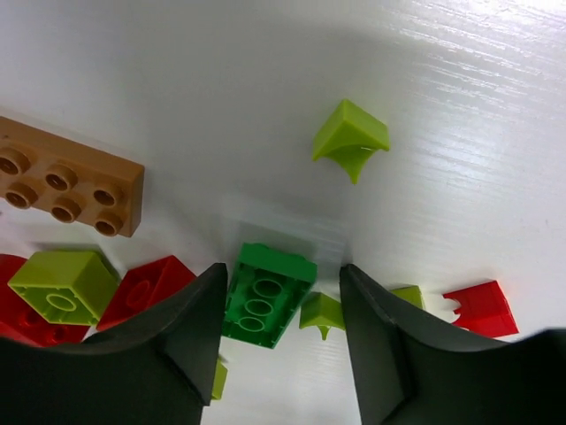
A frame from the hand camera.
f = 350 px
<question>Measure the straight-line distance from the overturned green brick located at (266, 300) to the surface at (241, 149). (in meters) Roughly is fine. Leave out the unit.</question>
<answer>0.07</answer>
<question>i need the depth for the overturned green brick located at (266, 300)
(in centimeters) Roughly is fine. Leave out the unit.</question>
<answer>15</answer>
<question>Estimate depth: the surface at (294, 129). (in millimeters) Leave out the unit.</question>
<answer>106</answer>
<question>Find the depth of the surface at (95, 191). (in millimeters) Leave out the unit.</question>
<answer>119</answer>
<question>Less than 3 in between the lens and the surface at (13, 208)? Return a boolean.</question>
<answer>false</answer>
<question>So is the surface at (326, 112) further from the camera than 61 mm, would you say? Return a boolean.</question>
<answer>true</answer>
